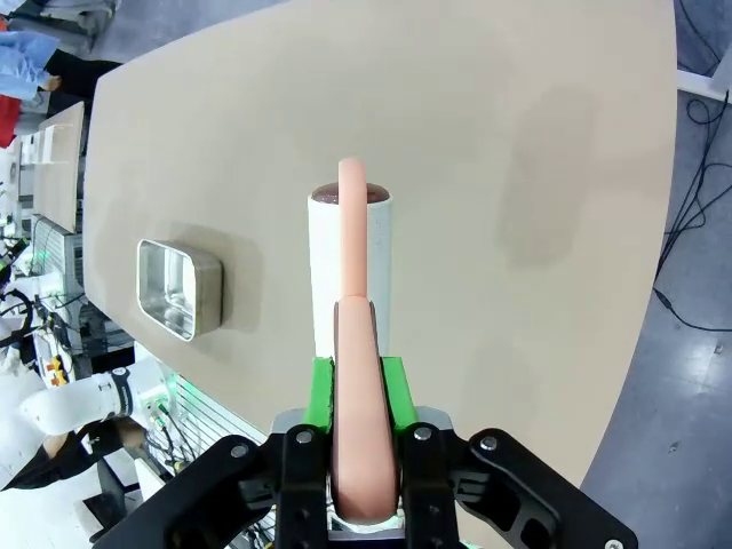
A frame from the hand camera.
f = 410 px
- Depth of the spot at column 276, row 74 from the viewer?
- Around 47.8 cm.
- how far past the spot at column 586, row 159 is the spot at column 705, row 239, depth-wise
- Around 59.5 cm.
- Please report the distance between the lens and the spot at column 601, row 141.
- Around 29.0 cm.
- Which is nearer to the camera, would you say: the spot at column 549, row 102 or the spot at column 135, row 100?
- The spot at column 549, row 102.
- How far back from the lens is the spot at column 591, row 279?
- Around 31.1 cm.
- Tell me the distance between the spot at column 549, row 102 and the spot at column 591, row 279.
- Around 15.5 cm.
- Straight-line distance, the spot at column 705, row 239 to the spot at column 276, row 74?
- Around 116.5 cm.
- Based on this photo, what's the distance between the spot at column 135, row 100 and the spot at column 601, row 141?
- Around 83.0 cm.
